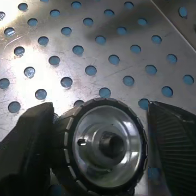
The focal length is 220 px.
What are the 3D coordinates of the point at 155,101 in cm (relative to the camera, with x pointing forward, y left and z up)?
(11.1, -2.9, -0.2)

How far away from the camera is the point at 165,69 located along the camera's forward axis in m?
0.120

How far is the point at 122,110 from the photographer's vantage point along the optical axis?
93 mm

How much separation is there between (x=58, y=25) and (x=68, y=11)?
0.041 ft

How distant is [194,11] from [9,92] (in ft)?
0.360

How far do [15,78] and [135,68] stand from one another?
0.213 feet

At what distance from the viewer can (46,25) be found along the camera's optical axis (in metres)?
0.122

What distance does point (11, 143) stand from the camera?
7.0cm

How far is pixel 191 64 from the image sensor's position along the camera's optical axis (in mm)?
122

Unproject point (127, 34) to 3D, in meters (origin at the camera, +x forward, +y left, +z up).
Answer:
(0.126, -0.017, 0.038)

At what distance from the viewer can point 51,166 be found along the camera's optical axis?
3.58 inches

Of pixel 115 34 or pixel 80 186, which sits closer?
pixel 80 186

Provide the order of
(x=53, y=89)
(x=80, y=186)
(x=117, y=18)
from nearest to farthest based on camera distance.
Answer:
(x=80, y=186)
(x=53, y=89)
(x=117, y=18)

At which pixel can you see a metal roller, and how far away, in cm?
(107, 147), 8.0 cm

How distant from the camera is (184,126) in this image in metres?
0.080

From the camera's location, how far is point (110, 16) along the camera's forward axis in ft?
0.426

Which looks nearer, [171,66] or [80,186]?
[80,186]
